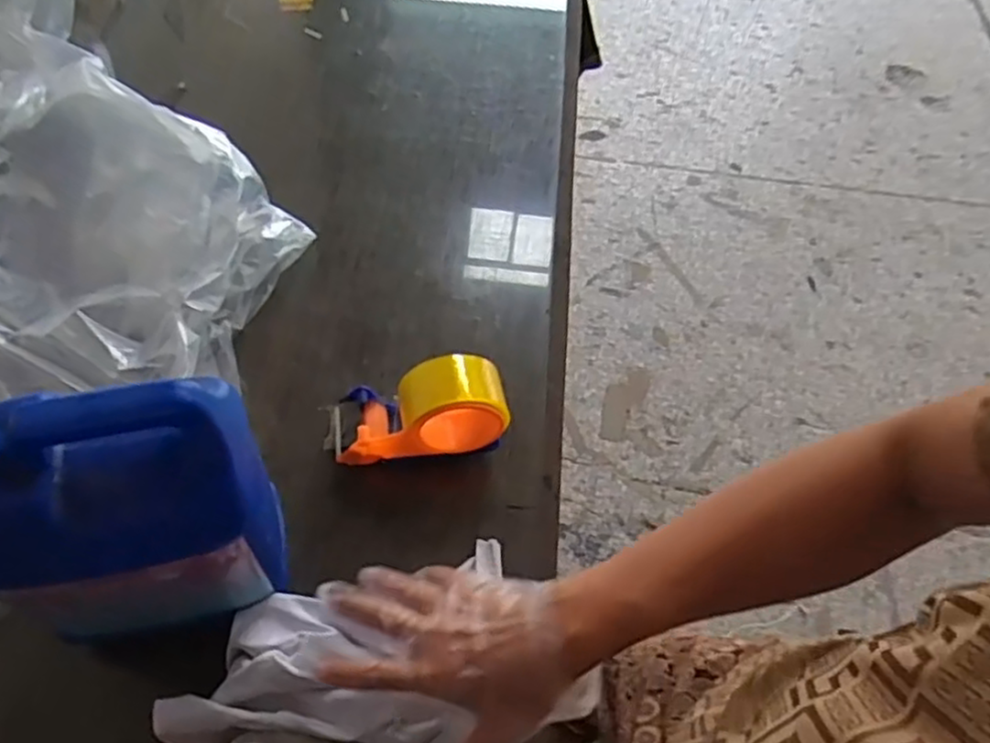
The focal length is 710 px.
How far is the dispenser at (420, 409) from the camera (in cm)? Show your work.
Edges: (327, 433), (511, 413)
Real size: about 16.6 cm
Size in pixels = sqrt((511 - 327)^2 + (433 - 413)^2) = 185 px
Distance = focal length * real size / size in pixels = 710 * 16.6 / 185 = 63.7 cm
